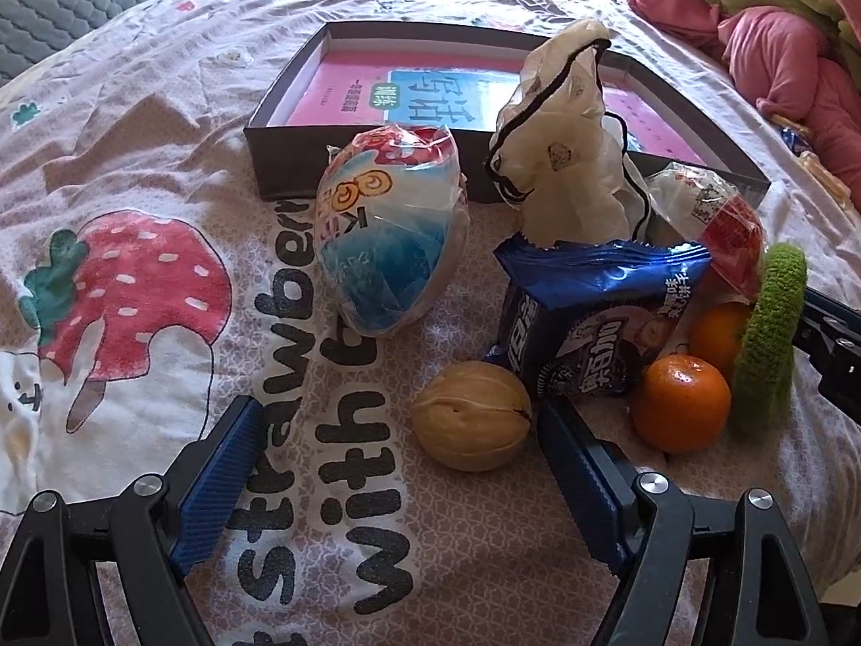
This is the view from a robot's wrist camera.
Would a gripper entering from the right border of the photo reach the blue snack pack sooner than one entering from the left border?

yes

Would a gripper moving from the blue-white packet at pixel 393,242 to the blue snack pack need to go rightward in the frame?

yes

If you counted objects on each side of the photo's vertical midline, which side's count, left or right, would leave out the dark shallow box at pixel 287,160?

right

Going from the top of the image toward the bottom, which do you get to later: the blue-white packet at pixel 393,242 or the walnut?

the walnut

